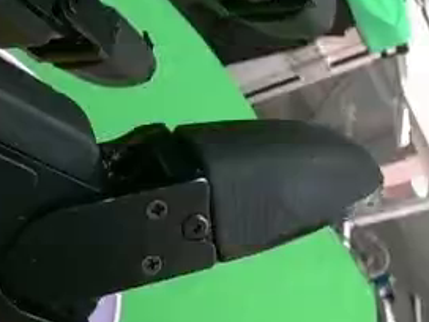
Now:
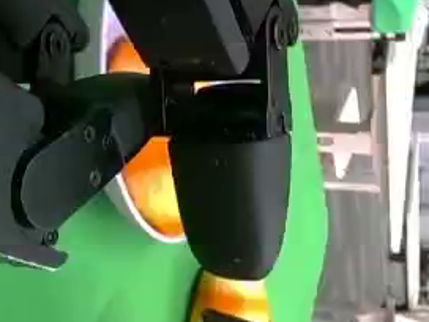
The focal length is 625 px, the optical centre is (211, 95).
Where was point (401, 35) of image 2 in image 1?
[402, 46]
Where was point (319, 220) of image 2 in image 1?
[354, 294]
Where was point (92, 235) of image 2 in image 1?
out of view
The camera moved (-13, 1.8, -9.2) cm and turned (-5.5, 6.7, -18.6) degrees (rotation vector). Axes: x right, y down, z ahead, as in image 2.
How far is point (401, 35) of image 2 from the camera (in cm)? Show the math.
Same point in image 1: (402, 46)
Lens distortion: small
Corrected for the turn = (402, 46) rotated by (5.5, -6.7, 18.6) degrees = (342, 39)
Disparity in x = 342 − 401 = -59 px
Pixels from centre = 342 − 211 = 131 px
Depth = (focal length × move right − pixels from centre × move ahead) ÷ disparity = (625 × (-13) − 131 × (-9.2)) ÷ (-59) = (-8125 − (-1205.2)) ÷ (-59) = -6919.8 ÷ (-59) = 117.3 cm
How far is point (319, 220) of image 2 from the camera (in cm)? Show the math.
Same point in image 1: (354, 294)
Lens distortion: small
Corrected for the turn = (354, 294) rotated by (5.5, -6.7, 18.6) degrees = (219, 250)
Disparity in x = 219 − 319 = -100 px
Pixels from centre = 219 − 211 = 8 px
Depth = (focal length × move right − pixels from centre × move ahead) ÷ disparity = (625 × (-13) − 8 × (-9.2)) ÷ (-100) = (-8125 − (-73.6)) ÷ (-100) = -8051.4 ÷ (-100) = 80.5 cm
